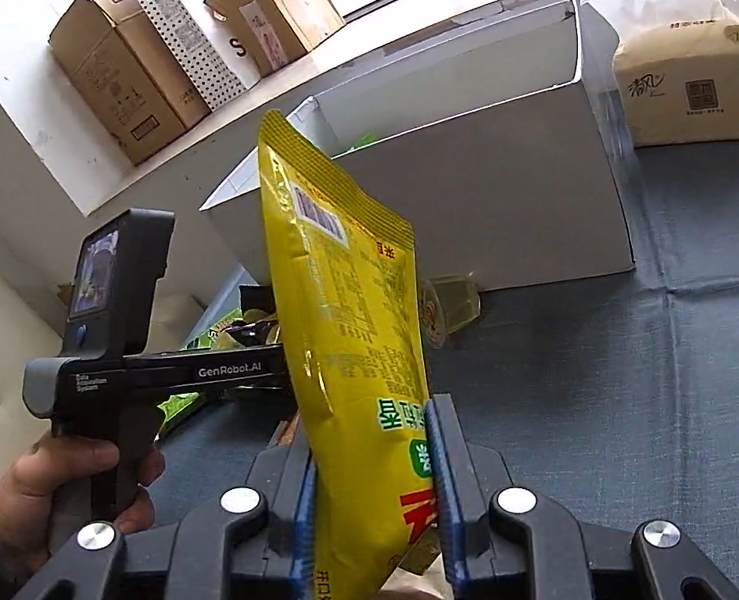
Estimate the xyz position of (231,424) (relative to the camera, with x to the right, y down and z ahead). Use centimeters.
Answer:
(-10.3, 9.4, 34.2)

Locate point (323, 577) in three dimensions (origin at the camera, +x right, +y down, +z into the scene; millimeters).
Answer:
(-9, 56, 86)

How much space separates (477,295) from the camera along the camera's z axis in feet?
0.934

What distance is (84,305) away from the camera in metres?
0.231

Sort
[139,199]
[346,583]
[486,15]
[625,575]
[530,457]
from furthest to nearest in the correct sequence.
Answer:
1. [139,199]
2. [486,15]
3. [530,457]
4. [346,583]
5. [625,575]

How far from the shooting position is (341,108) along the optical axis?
0.470 meters

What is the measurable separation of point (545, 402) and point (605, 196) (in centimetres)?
11.1

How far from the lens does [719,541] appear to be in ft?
0.427

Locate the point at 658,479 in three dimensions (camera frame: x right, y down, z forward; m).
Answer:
(0.120, 0.076, 0.165)

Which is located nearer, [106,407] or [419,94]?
[106,407]

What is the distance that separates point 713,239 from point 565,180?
0.106 metres

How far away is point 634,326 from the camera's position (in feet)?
0.740

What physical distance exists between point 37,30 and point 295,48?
2.096 ft

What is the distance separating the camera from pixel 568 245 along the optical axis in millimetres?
257

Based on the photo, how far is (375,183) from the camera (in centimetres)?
27.3

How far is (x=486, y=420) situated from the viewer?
236 millimetres

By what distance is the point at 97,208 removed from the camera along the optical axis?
0.872 meters

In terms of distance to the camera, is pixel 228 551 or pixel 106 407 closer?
pixel 228 551

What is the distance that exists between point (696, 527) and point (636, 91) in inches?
11.59

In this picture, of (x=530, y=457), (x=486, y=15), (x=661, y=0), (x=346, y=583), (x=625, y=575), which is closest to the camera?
(x=625, y=575)

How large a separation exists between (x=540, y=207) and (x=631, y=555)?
0.210 m

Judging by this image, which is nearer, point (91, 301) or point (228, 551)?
point (228, 551)

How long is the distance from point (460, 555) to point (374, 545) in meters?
0.024
